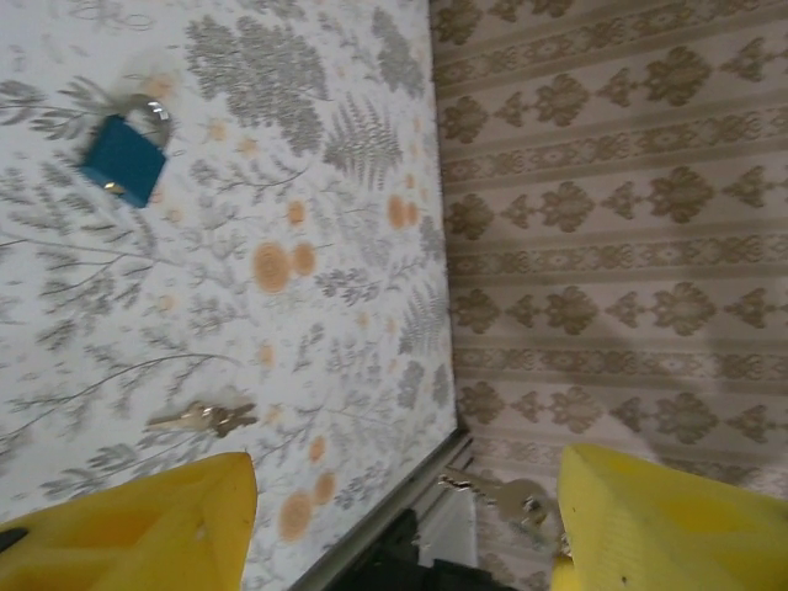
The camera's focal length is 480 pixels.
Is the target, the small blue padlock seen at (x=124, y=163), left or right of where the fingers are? left
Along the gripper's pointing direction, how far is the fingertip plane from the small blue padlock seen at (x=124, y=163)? 192 mm
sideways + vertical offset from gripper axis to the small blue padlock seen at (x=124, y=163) 150 mm left, 25 mm up
